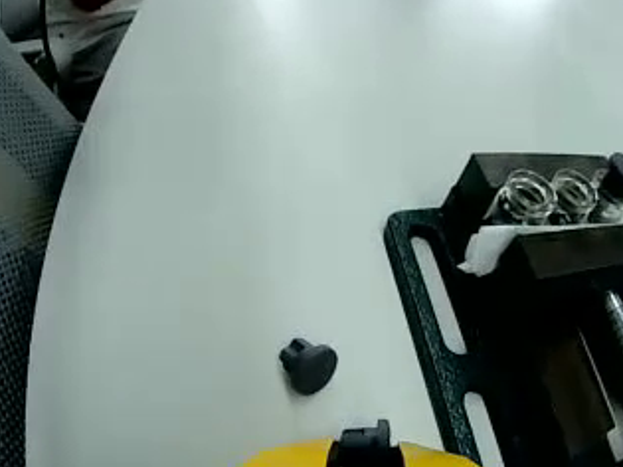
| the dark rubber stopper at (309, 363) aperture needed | 18 millimetres |
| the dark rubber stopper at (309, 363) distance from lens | 133 millimetres |
